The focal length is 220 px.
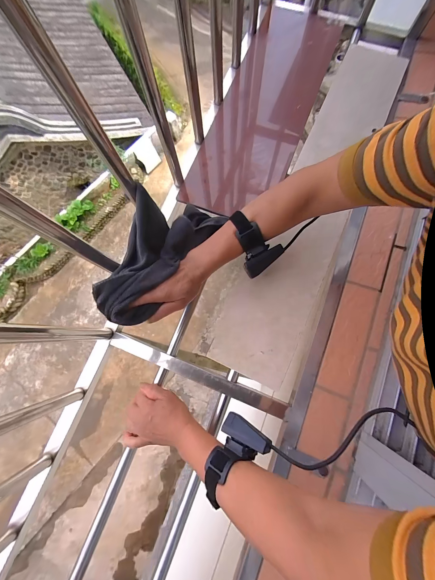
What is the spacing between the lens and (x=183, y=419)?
354 mm

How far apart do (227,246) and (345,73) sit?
593mm

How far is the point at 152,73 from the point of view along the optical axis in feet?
0.93

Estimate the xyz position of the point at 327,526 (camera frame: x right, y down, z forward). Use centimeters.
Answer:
(9.9, 21.4, 20.2)

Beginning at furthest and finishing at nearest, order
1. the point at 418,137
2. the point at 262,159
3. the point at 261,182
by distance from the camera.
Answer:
the point at 261,182 > the point at 262,159 > the point at 418,137

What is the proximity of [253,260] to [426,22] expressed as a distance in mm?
733

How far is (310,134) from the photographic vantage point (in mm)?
474

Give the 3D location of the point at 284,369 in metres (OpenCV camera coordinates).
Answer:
(0.118, 0.140, 0.392)

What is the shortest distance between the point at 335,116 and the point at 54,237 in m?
0.59

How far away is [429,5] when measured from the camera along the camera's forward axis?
1.654 ft

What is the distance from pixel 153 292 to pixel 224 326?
15.3 cm

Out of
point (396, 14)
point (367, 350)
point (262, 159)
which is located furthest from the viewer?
point (262, 159)

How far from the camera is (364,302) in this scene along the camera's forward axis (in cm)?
41.2

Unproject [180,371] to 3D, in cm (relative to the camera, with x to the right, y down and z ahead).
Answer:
(-6.7, 14.8, 40.7)

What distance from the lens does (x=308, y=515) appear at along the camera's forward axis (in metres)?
0.22

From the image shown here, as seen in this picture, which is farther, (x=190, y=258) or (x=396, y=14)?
(x=396, y=14)

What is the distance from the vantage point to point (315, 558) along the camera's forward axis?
19.0 cm

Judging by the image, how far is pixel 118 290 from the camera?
306 mm

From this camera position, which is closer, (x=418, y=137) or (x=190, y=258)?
(x=418, y=137)

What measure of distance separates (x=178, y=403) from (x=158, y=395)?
0.131 ft

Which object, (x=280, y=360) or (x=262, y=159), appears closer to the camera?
(x=280, y=360)

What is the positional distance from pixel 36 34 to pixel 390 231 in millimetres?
549

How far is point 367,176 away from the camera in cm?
24.2
